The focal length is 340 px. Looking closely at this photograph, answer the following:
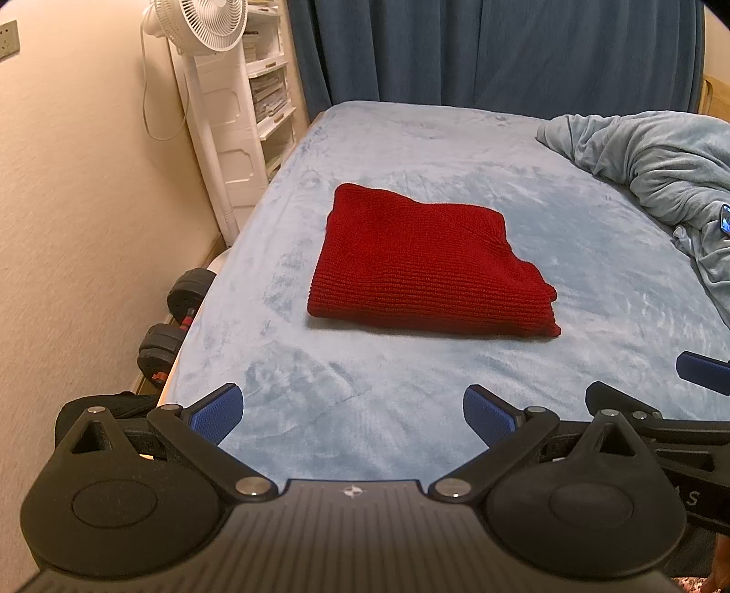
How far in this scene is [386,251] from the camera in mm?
433

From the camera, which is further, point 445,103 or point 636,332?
point 445,103

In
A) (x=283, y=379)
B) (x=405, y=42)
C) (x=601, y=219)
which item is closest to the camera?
(x=283, y=379)

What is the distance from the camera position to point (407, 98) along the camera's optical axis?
1.300 m

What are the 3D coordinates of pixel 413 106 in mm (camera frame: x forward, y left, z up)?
(1270, -251, 855)

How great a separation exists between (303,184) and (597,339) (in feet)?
2.206

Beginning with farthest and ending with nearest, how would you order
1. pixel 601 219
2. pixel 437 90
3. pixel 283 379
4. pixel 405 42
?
pixel 437 90
pixel 405 42
pixel 601 219
pixel 283 379

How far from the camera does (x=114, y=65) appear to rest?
1.832 ft

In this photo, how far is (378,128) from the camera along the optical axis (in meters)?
1.061

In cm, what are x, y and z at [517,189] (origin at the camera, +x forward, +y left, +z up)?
(72.4, -39.2, 28.0)

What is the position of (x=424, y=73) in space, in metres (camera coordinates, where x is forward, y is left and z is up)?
(1.203, -0.298, 1.002)

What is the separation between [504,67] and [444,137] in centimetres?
60.6

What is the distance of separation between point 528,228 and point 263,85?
1.082 m

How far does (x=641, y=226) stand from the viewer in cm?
62.4

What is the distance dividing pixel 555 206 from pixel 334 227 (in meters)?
0.546

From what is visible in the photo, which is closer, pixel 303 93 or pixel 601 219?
pixel 601 219

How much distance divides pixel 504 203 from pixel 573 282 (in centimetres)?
26.0

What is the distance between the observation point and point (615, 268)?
0.514m

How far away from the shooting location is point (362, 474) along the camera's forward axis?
0.302 metres

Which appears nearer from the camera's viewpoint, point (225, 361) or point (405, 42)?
point (225, 361)

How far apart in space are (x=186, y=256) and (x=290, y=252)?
0.724 meters

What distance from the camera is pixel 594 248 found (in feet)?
1.825

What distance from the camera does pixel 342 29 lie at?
1067mm
